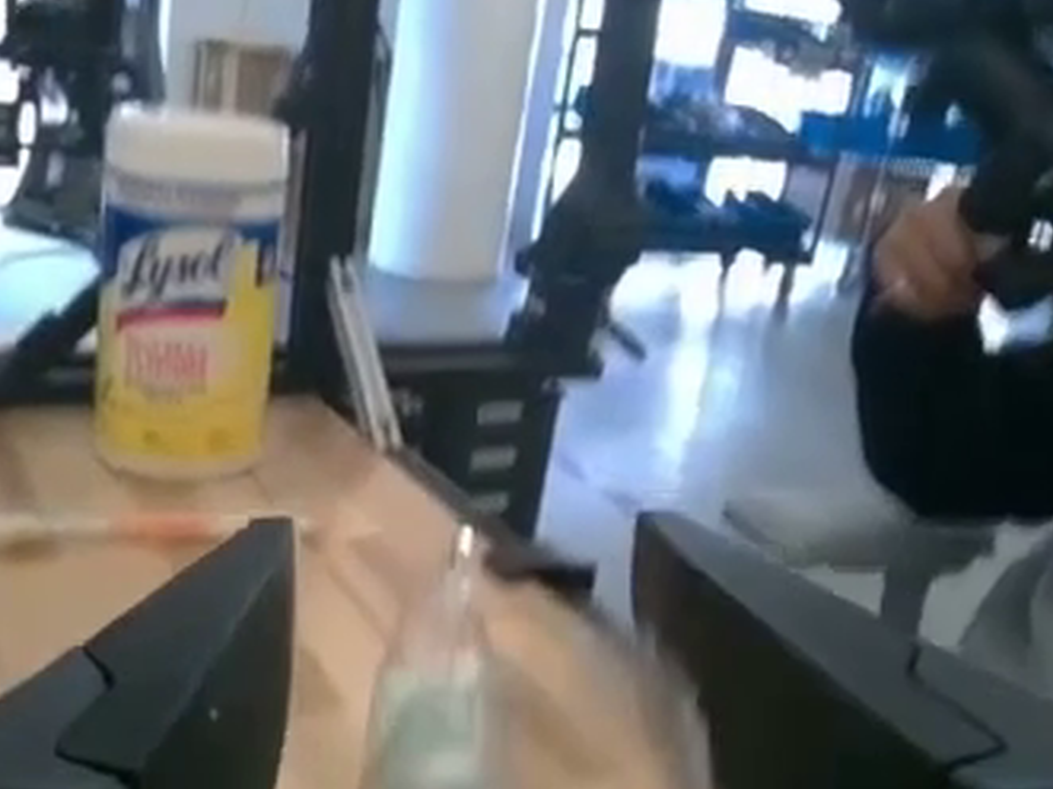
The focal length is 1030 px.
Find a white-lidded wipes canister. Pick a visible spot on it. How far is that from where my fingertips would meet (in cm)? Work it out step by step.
Where the fingertips would meet: at (477, 542), depth ≈ 11.0 cm
White-lidded wipes canister: at (195, 160), depth ≈ 56.7 cm
Ahead = object depth - fingertip depth = 56.7 - 11.0 = 45.7 cm
Right of the fingertips ≈ -11.3 cm
Down from the fingertips ≈ -13.0 cm
Distance = sqrt(ahead^2 + right^2 + down^2) = sqrt(45.7^2 + (-11.3)^2 + (-13.0)^2) = 48.8 cm
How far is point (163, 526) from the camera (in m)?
0.55
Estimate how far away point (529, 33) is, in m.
4.58
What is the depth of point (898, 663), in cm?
7.2
